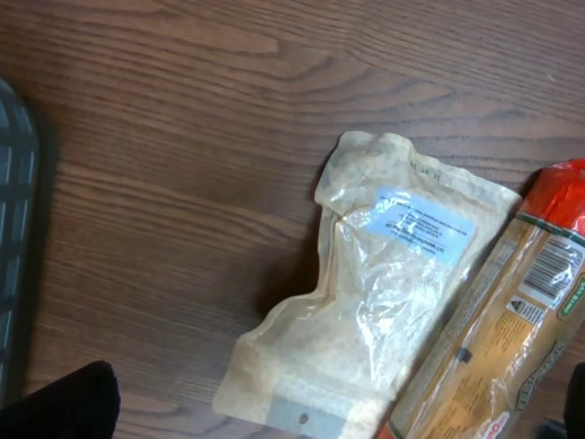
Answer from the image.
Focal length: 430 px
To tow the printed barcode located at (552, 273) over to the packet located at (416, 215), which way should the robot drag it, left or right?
Left.
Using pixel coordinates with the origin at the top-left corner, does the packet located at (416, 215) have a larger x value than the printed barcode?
No.
